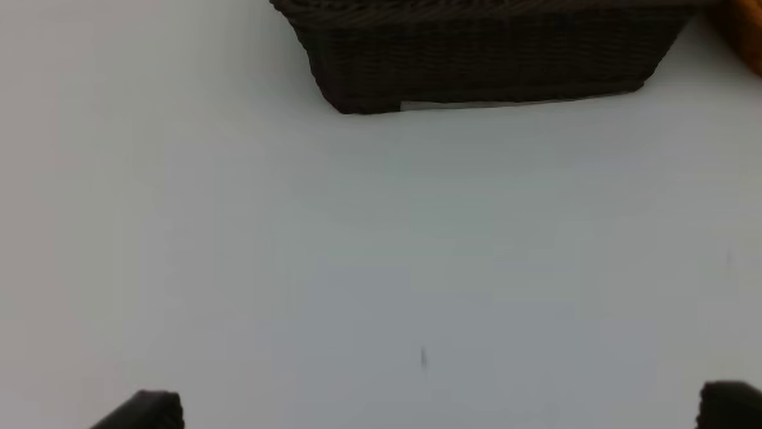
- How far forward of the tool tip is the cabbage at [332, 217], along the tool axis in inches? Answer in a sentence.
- I don't see a cabbage.
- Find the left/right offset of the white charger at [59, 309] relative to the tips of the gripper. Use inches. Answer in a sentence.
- I don't see the white charger anywhere in the frame.
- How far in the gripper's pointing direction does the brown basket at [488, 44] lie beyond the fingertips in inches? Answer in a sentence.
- Looking down the gripper's axis, the fingertips are behind the brown basket at [488, 44] by 15.5 in.
